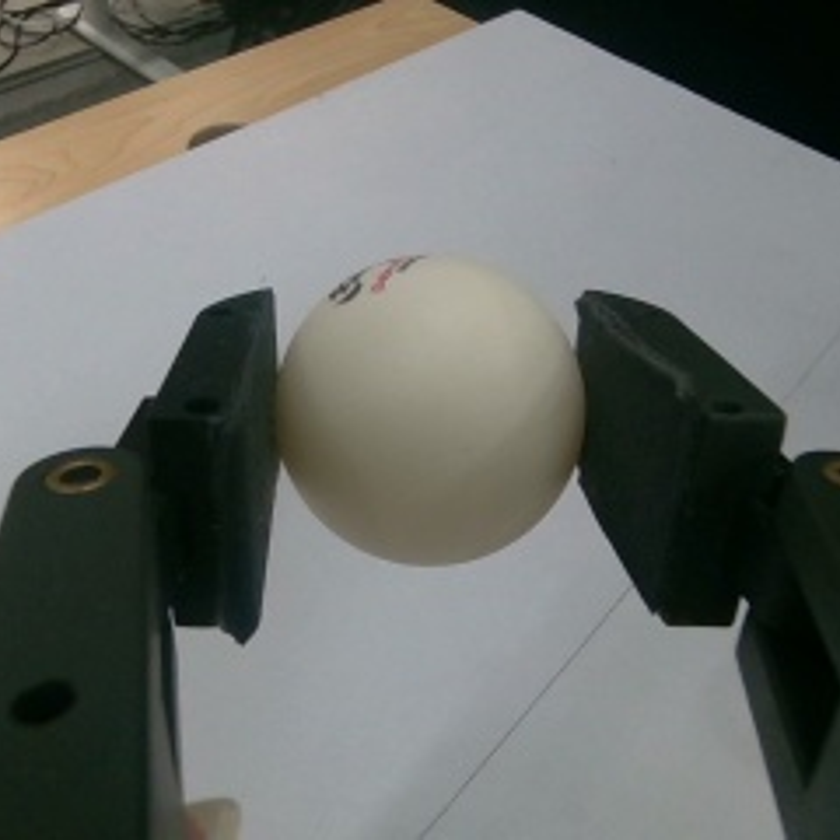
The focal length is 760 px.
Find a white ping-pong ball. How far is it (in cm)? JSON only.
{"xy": [432, 383], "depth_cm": 9.7}
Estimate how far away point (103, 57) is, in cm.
187.7
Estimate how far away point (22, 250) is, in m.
0.34
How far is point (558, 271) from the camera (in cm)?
36.3
